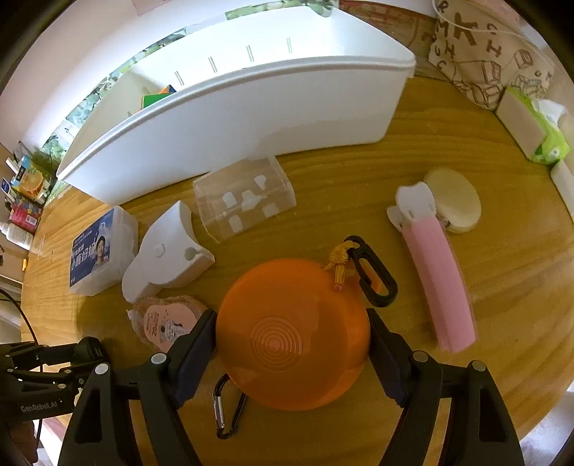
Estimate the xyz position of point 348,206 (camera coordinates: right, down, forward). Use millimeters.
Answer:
(40, -33, 149)

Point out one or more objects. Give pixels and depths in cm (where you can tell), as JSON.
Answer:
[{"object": "orange round case", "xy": [292, 333], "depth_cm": 8.8}, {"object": "printed cloth bag", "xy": [484, 54]}, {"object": "pink correction tape", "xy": [169, 323], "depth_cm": 12.3}, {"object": "clear cover", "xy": [245, 196]}, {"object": "white bin", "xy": [251, 108], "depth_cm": 11.4}, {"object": "pink clip", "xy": [434, 265], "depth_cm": 10.8}]

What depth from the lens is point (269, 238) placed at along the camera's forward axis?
0.149 m

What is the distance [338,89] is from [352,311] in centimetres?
12.4

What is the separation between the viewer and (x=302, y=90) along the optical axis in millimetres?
104

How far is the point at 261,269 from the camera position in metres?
0.099

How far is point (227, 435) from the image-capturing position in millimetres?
109

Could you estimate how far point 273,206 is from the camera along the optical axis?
14.2 cm

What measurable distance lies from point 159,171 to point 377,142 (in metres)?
0.187

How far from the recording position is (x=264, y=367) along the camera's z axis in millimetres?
90

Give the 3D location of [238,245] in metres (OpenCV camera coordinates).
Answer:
(-0.037, -0.005, 0.151)

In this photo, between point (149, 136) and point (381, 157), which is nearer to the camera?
point (149, 136)

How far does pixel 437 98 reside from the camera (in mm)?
180

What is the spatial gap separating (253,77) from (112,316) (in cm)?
21.9

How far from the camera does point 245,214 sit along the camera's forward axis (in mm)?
138

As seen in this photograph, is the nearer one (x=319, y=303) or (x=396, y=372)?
(x=396, y=372)

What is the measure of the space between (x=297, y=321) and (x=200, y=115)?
13.0 cm

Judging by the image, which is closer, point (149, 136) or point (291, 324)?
point (291, 324)
